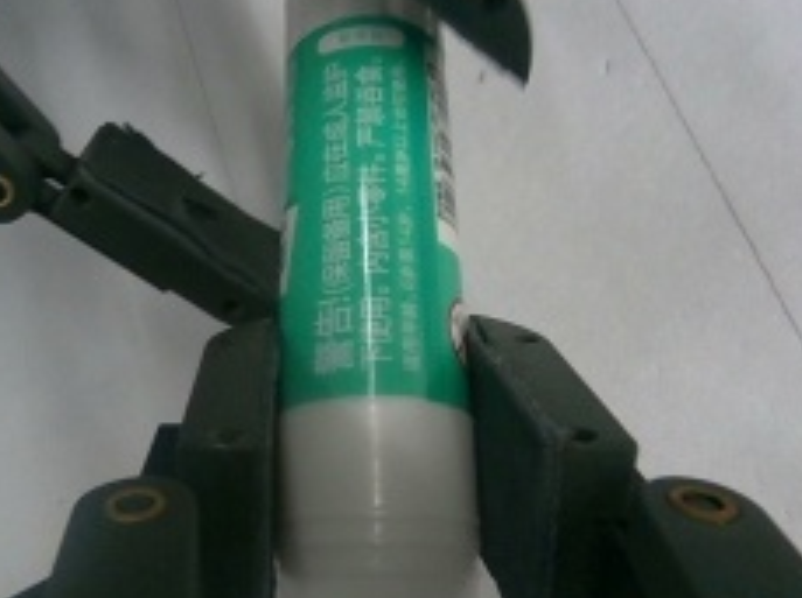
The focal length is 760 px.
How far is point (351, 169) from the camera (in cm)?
8.3
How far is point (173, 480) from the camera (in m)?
0.069
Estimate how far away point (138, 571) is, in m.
0.058
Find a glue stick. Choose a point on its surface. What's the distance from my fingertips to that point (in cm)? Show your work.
Where the fingertips would meet: pixel (363, 383), depth: about 11.2 cm
Glue stick: pixel (379, 529), depth: about 7.1 cm
Forward = object depth - fingertip depth = 7.1 - 11.2 = -4.1 cm
Right of the fingertips: about -0.2 cm
Down from the fingertips: about 1.1 cm
Total distance = sqrt(forward^2 + right^2 + down^2) = sqrt((-4.1)^2 + (-0.2)^2 + 1.1^2) = 4.2 cm
